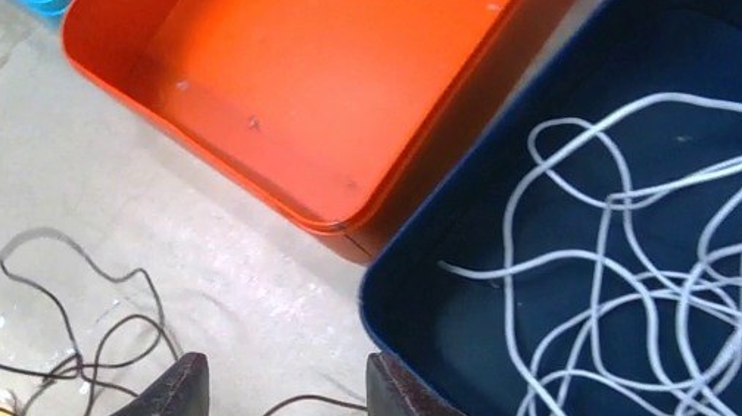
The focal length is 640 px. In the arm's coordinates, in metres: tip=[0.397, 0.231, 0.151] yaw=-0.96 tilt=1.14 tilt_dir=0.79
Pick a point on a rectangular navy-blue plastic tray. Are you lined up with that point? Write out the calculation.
Rectangular navy-blue plastic tray: pixel (570, 83)
Spot straight below the gripper: (402, 396)
Offset right in the picture ≈ 0.076 m
Offset up in the picture ≈ 0.119 m
Picture right, in the arm's axes = (cos(yaw), sin(yaw)) = (cos(-0.96), sin(-0.96)) = (0.574, -0.819)
Picture up, in the arm's axes = (-sin(yaw), cos(yaw)) = (0.819, 0.574)
Move = offset right × picture right + offset up × picture up = 0.076 × (0.574, -0.819) + 0.119 × (0.819, 0.574) = (0.141, 0.006) m
Goal = tip + move = (0.397, 0.231) + (0.141, 0.006) = (0.538, 0.237) m
Length of the move = √(0.141² + 0.006²) = 0.141 m
Lined up (within 0.02 m)? 0.141 ≥ 0.02, so no
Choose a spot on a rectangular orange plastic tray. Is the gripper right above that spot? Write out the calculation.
Rectangular orange plastic tray: pixel (321, 38)
Spot straight below the gripper: (402, 396)
Offset right in the picture ≈ -0.032 m
Offset up in the picture ≈ 0.175 m
Picture right, in the arm's axes = (cos(yaw), sin(yaw)) = (cos(-0.96), sin(-0.96)) = (0.574, -0.819)
Picture up, in the arm's axes = (-sin(yaw), cos(yaw)) = (0.819, 0.574)
Move = offset right × picture right + offset up × picture up = -0.032 × (0.574, -0.819) + 0.175 × (0.819, 0.574) = (0.125, 0.127) m
Goal = tip + move = (0.397, 0.231) + (0.125, 0.127) = (0.522, 0.358) m
Length of the move = √(0.125² + 0.127²) = 0.178 m
Lined up (within 0.02 m)? 0.178 ≥ 0.02, so no
